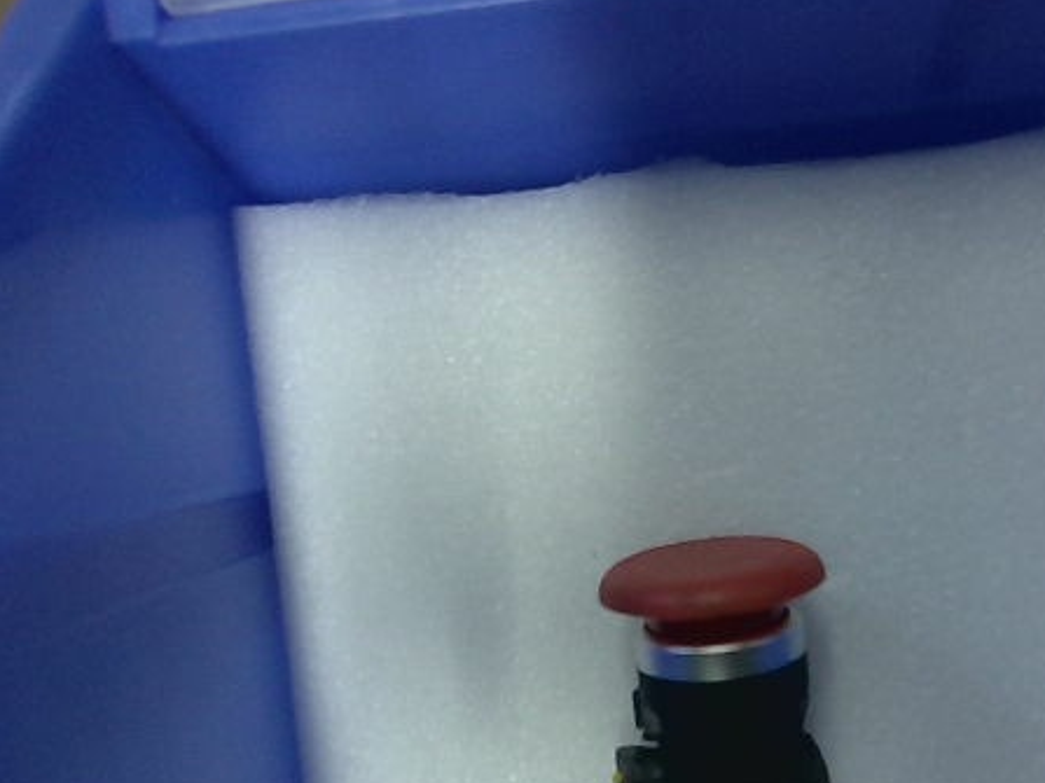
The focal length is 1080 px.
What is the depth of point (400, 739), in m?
0.21
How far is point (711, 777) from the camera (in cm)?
18.1
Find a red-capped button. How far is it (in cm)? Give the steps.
Pixel: (721, 590)
Edges: (606, 606), (823, 575)
Size in pixels = √((823 - 606)² + (606 - 575)²) = 219 px
Real size ≈ 3.6 cm
Depth = focal length × real size / size in pixels = 1080 × 3.6 / 219 = 17.8 cm
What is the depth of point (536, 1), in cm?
16.3
